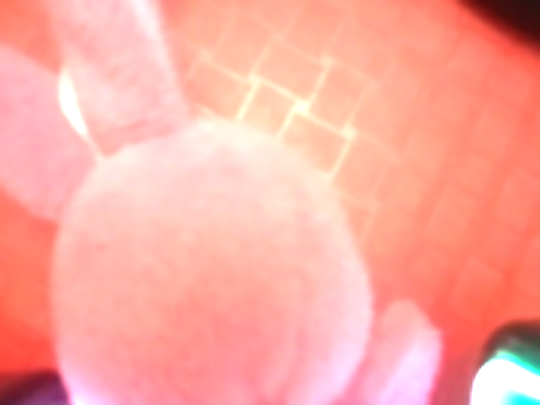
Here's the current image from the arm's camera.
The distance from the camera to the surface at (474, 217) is 7.8 cm.
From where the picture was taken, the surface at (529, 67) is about 8.1 cm away.
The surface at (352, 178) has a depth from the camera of 7.7 cm.
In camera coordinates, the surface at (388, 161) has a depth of 7.8 cm.
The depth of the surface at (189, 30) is 7.9 cm.
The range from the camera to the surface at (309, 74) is 7.9 cm.
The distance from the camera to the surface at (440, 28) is 8.1 cm.
